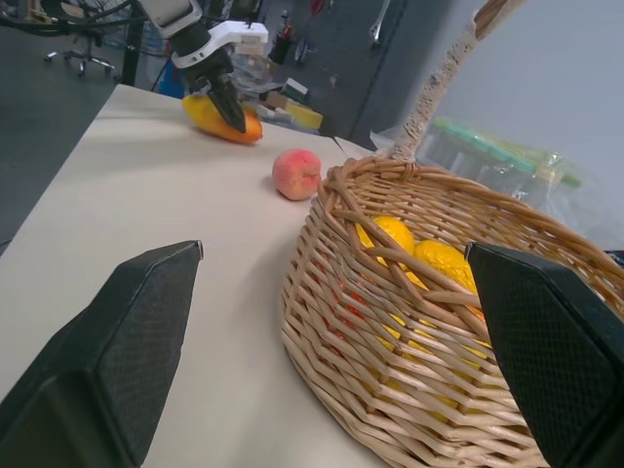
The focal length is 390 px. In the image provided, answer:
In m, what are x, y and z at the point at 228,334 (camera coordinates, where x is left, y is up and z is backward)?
(0.047, -0.061, -0.230)

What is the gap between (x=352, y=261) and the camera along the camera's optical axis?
17.1 centimetres

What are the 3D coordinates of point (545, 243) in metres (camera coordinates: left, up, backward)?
(-0.179, -0.008, -0.286)

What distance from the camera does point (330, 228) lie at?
190 millimetres

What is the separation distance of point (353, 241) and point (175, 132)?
410mm

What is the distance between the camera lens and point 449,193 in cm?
31.5

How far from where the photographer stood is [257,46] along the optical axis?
48.5cm

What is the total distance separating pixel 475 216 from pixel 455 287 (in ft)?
0.62

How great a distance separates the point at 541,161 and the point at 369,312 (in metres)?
0.48

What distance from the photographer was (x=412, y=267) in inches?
6.17

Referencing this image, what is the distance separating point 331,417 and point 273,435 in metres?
0.03

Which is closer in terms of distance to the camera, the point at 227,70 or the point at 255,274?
the point at 255,274

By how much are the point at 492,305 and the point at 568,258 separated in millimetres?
233

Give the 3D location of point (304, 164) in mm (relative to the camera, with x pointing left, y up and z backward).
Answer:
(3, 73, -411)

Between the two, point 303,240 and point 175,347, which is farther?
point 303,240

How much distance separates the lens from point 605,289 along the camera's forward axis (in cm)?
24.6

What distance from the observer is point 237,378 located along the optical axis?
206 mm

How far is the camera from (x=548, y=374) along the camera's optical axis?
0.07 m

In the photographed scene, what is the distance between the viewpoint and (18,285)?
0.674ft

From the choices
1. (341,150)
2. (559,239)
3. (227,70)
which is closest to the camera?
(559,239)

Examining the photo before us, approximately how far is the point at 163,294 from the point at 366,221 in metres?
0.11

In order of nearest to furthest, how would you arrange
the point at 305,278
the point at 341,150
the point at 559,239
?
the point at 305,278 < the point at 559,239 < the point at 341,150

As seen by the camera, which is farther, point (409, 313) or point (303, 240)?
point (303, 240)
